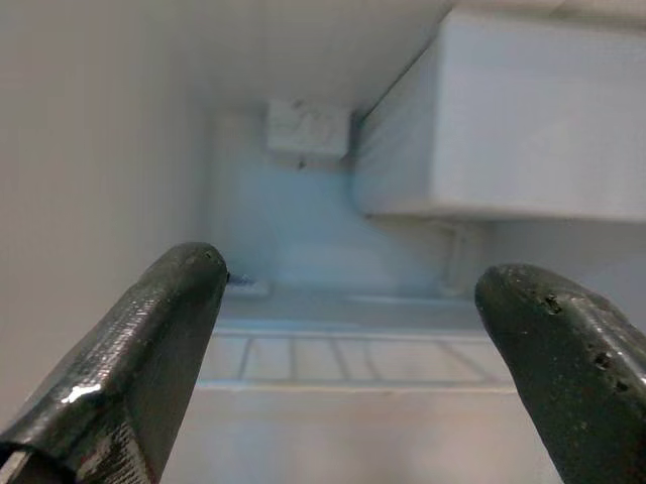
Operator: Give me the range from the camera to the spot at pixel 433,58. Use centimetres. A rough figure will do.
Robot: about 23 centimetres
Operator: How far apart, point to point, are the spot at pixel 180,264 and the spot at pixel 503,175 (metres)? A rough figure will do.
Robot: about 0.19 metres
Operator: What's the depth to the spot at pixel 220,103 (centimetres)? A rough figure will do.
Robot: about 38 centimetres
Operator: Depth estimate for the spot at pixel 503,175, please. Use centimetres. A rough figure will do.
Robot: about 22 centimetres
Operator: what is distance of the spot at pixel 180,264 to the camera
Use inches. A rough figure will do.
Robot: about 3 inches
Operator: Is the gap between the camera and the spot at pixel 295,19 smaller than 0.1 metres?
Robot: nope
